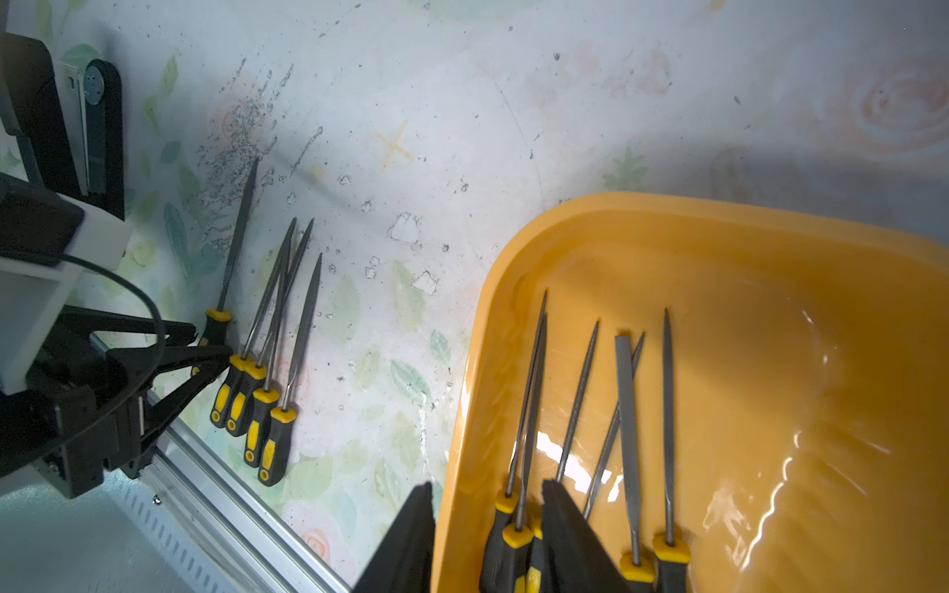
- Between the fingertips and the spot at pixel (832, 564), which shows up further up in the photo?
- In the photo, the fingertips appear further up.
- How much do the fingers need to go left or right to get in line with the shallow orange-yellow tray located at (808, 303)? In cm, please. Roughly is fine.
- 15 cm right to line up with the shallow orange-yellow tray located at (808, 303).
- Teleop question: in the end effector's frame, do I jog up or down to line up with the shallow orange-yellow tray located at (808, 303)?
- To aim directly at the shallow orange-yellow tray located at (808, 303), the end effector must shift, in its own frame, up.
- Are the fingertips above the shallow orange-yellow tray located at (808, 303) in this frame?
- No.
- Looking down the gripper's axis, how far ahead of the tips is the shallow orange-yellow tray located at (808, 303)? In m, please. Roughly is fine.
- Around 0.08 m forward.
